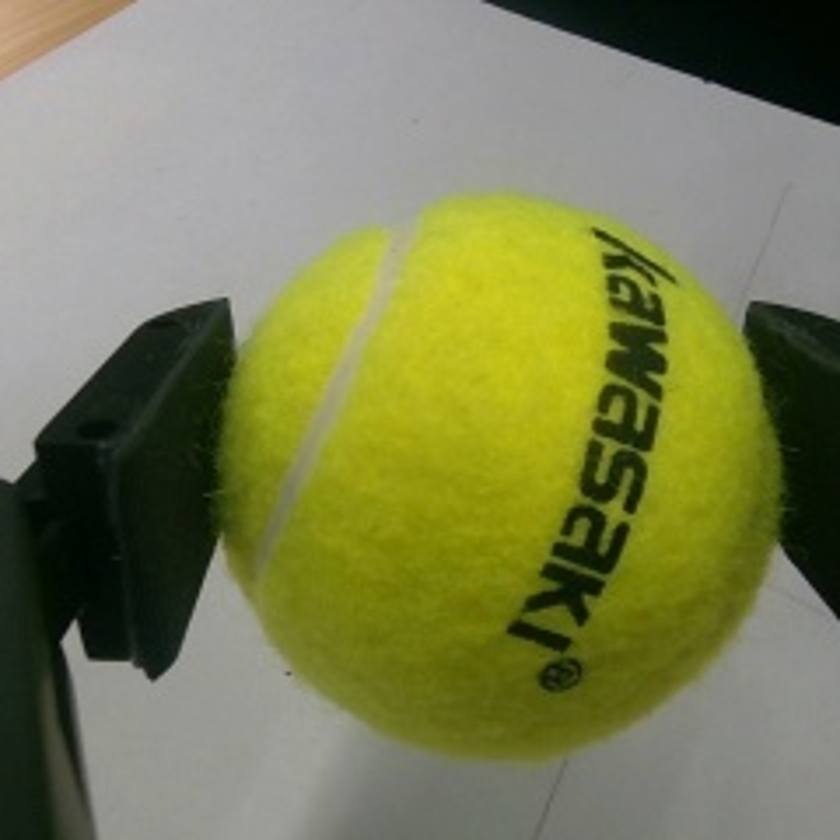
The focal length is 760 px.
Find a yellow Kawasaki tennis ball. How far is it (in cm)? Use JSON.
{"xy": [495, 474], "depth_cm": 7.5}
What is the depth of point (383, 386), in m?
0.08
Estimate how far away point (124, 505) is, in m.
0.08
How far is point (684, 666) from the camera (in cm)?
8.3
